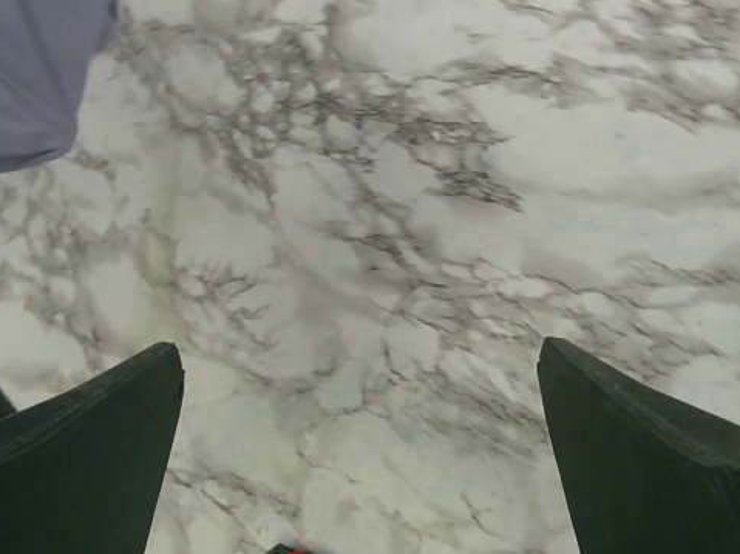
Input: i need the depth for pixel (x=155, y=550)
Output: 46.4cm.
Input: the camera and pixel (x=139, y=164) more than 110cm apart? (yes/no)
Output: No.
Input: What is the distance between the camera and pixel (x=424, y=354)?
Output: 41.9cm.
